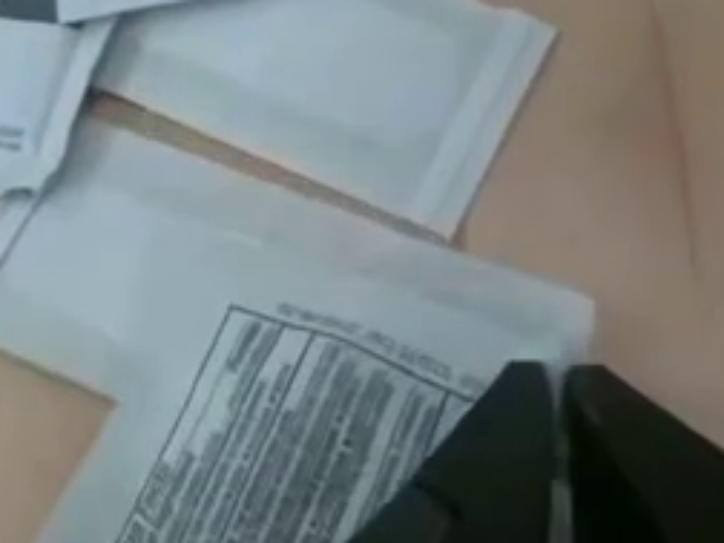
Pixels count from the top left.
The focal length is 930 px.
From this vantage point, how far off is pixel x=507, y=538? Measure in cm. 6.5 cm
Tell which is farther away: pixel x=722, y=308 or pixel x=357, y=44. Pixel x=357, y=44
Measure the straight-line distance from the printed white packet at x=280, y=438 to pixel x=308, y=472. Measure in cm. 0.6 cm
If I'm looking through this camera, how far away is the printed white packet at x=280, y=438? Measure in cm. 11.6 cm
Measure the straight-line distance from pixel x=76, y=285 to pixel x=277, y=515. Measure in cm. 4.2 cm
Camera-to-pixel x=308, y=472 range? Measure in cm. 11.4 cm
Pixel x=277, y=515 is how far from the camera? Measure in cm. 11.4 cm
